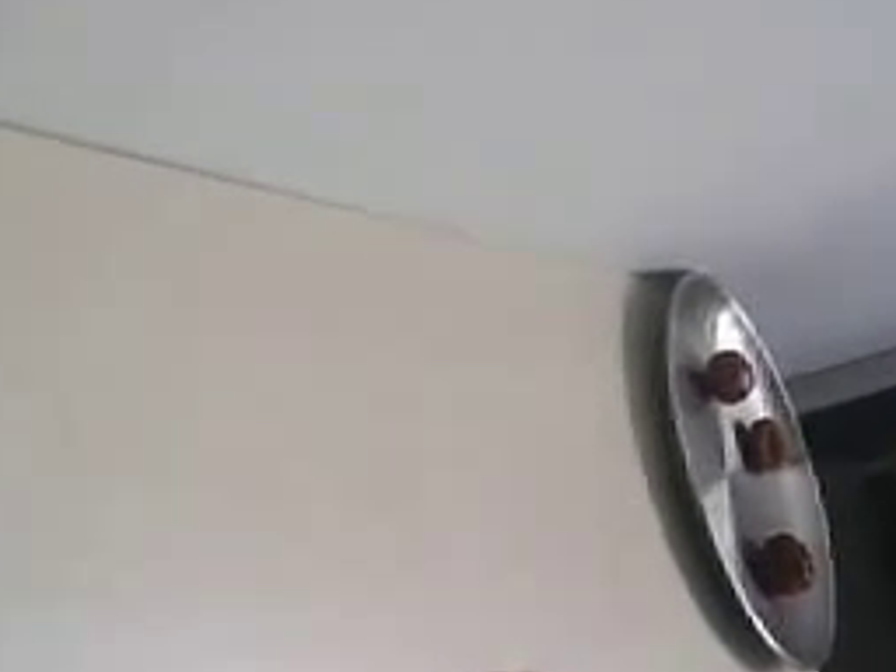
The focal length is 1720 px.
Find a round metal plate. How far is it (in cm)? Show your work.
Pixel: (747, 505)
Edge pixels: (686, 274), (806, 665)
Size in pixels = sqrt((806 - 686)^2 + (665 - 274)^2) = 409 px
Physical size: about 19.9 cm
Distance = focal length * physical size / size in pixels = 1720 * 19.9 / 409 = 83.7 cm
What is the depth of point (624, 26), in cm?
47.9
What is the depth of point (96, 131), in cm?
43.6
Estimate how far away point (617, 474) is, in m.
0.716
